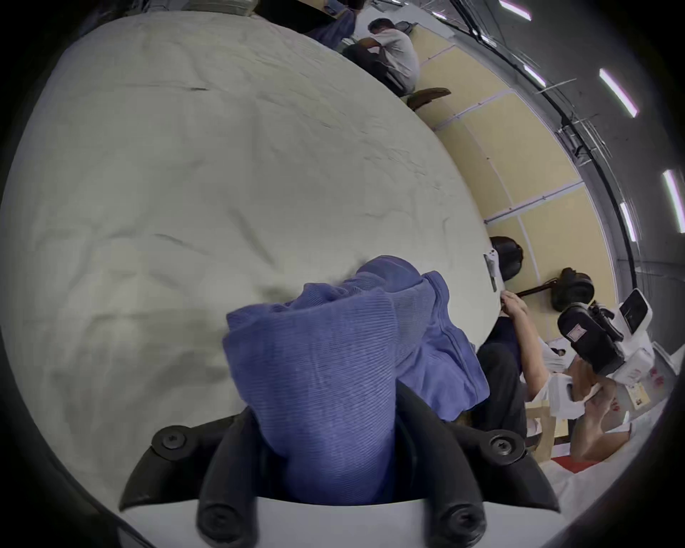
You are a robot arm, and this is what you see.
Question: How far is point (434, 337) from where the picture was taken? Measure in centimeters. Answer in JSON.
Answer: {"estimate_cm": 14.6}

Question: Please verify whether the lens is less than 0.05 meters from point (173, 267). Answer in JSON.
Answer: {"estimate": false}

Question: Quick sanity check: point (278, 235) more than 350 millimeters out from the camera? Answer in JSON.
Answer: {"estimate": false}

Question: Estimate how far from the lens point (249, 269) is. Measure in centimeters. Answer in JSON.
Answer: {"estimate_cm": 13.0}

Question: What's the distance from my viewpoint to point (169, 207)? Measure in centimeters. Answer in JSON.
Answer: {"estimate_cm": 9.9}

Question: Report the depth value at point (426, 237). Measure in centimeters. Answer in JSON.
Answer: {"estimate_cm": 33.0}

